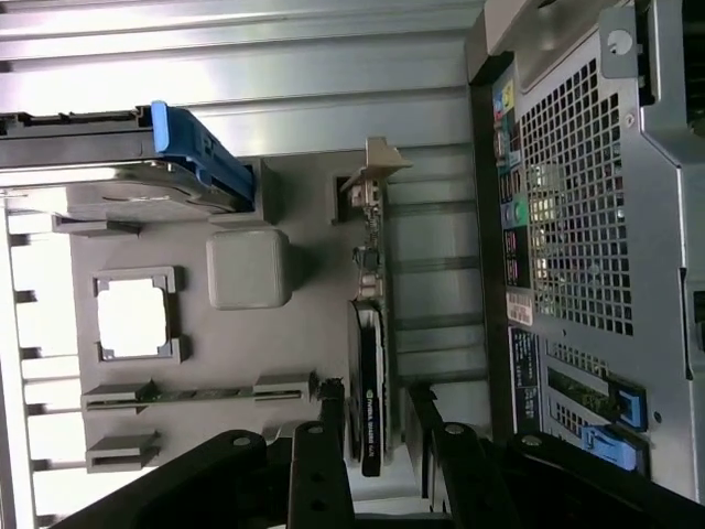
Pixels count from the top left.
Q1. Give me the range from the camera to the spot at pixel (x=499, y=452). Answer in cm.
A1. 10.1

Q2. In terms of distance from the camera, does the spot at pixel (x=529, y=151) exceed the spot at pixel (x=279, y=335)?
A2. No.

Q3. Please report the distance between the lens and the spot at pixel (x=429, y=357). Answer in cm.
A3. 30.3

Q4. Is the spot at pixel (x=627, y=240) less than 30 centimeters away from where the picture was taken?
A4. Yes.

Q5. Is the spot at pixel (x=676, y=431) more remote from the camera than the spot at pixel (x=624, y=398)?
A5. No.

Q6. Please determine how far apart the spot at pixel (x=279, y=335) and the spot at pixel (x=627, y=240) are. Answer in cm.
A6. 21.1

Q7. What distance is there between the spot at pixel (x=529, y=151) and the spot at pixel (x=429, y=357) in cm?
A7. 14.9

